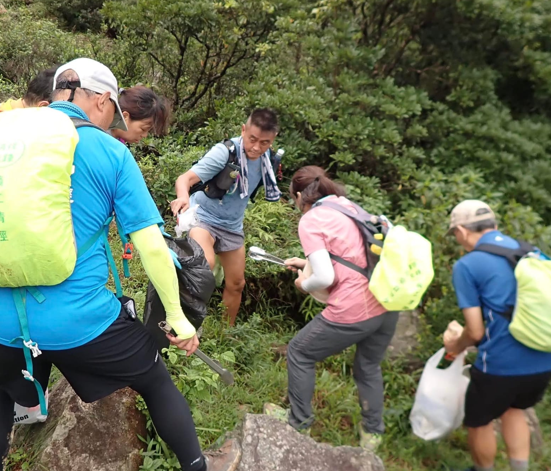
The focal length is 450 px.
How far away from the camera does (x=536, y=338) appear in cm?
240

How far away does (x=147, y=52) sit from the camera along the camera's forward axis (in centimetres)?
606

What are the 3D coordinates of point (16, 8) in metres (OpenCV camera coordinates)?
(-6.78, -5.95, 11.97)

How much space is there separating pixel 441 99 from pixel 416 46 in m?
0.90

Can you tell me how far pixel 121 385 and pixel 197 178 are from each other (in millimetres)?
1690

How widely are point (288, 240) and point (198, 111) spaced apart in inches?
106

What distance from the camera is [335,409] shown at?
10.9 ft

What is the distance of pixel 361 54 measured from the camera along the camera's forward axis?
5877mm

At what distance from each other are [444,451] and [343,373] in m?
0.92

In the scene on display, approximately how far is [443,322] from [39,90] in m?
3.56

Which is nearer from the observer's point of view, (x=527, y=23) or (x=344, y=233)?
(x=344, y=233)

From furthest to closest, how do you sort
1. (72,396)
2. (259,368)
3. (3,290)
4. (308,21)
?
(308,21)
(259,368)
(72,396)
(3,290)

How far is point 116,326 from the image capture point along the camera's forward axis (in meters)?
1.65

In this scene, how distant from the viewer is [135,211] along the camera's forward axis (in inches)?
63.5

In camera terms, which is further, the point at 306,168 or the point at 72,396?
the point at 306,168

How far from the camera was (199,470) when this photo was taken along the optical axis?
2020 millimetres

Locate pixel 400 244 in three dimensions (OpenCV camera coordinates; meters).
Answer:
(0.69, 0.05, 2.48)

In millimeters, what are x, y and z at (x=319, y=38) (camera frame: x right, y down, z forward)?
(587, -2635, 6098)

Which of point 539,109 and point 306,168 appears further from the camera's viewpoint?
point 539,109

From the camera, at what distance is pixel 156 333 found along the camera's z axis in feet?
6.18

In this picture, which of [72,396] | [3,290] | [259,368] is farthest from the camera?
[259,368]

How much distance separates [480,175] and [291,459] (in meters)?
4.19

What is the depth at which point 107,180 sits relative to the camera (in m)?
1.56
